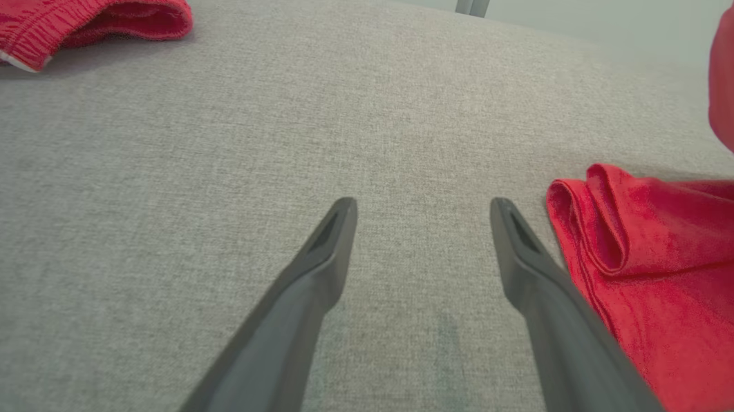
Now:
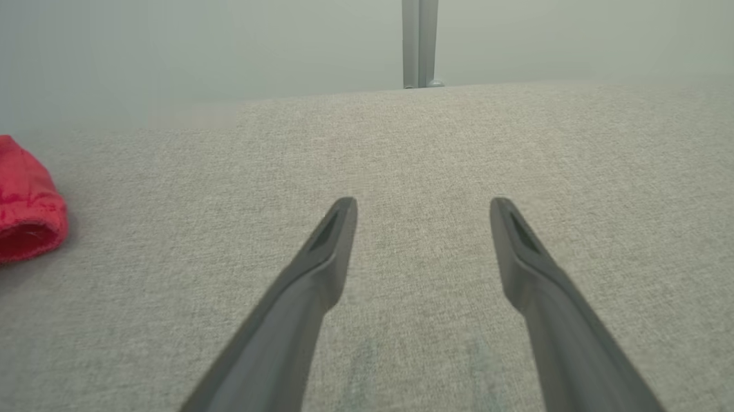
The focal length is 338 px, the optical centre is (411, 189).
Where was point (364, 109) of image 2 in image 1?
[427, 14]
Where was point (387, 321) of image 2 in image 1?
[432, 137]
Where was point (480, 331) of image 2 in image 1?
[498, 159]
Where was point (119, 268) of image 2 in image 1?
[232, 61]
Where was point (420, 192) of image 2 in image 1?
[468, 74]
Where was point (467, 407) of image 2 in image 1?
[480, 192]
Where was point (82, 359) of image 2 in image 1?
[208, 105]
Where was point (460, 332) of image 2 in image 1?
[484, 155]
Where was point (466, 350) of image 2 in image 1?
[485, 166]
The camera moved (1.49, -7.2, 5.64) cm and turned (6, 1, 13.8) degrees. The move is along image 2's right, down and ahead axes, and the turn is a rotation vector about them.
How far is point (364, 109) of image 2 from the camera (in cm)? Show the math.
In image 1: (427, 14)
Lens distortion: small
Without the rotation = (427, 14) rotated by (-6, -1, -13.8) degrees = (384, 58)
Shift in y = 58 - 109 = -51 px
Pixels from centre = 58 - 189 = -131 px
Depth = (focal length * move down - pixels from centre * move ahead) / shift = (338 * (-7.2) - (-131) * 5.64) / (-51) = (-2433.6 - (-738.84)) / (-51) = -1694.76 / (-51) = 33.2 cm
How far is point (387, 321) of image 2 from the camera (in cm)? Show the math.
In image 1: (432, 137)
Lens distortion: small
Without the rotation = (432, 137) rotated by (-6, -1, -13.8) degrees = (417, 170)
Shift in y = 170 - 321 = -151 px
Pixels from centre = 170 - 189 = -19 px
Depth = (focal length * move down - pixels from centre * move ahead) / shift = (338 * (-7.2) - (-19) * 5.64) / (-151) = (-2433.6 - (-107.16)) / (-151) = -2326.44 / (-151) = 15.4 cm
